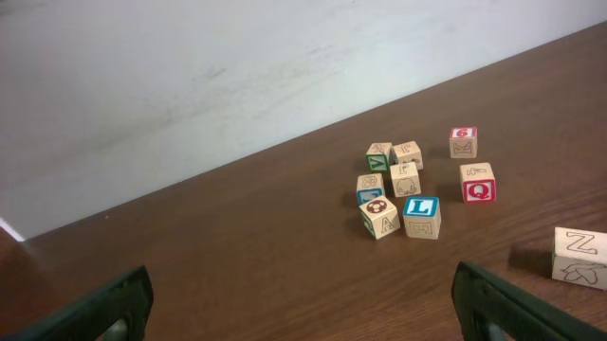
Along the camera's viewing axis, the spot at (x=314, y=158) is 53.4 cm out.
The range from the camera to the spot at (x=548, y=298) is 22.8 cm.
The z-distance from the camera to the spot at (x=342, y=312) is 27.3 cm.
